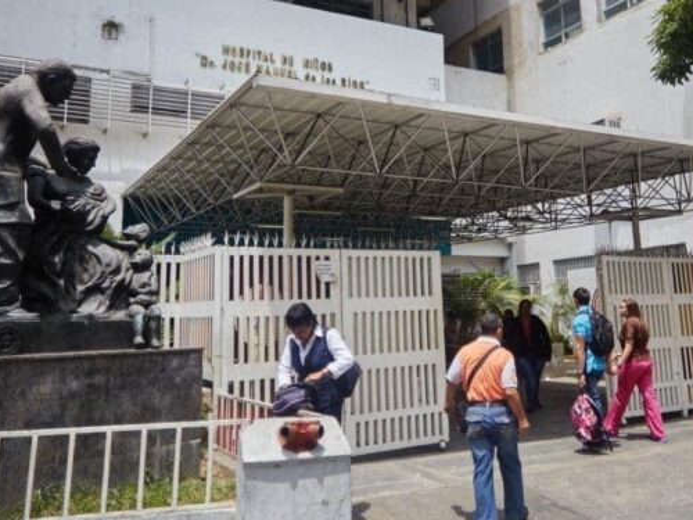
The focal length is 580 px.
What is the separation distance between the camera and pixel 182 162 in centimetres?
1085

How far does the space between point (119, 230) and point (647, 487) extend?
10511 mm

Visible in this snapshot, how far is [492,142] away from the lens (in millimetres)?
9357

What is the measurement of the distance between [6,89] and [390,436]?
4.97 meters

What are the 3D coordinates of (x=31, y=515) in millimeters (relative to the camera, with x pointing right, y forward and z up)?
(-1932, 3402, -1564)

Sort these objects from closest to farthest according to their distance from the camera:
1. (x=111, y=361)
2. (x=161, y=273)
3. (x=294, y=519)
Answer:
(x=294, y=519) → (x=111, y=361) → (x=161, y=273)

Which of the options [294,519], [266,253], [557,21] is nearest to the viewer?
[294,519]

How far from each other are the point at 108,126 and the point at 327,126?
271 inches

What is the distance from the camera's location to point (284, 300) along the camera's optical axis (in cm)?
610

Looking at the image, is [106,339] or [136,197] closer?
[106,339]

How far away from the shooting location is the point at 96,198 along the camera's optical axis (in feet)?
14.4

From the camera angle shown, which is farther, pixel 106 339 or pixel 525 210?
pixel 525 210

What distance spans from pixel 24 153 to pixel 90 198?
1.85 feet

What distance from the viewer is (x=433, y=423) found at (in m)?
6.77

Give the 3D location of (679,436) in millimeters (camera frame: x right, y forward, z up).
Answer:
(3988, 7397, -2120)

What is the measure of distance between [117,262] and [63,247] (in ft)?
1.42

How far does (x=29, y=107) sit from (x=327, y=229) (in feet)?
42.1

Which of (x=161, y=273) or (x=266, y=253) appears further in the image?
(x=161, y=273)

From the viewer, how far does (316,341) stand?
417cm

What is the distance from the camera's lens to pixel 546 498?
4924 mm

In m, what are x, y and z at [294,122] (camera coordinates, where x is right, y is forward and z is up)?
(-0.78, 8.54, 2.03)

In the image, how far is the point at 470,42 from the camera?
23.9 meters

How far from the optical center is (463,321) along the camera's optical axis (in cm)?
1644
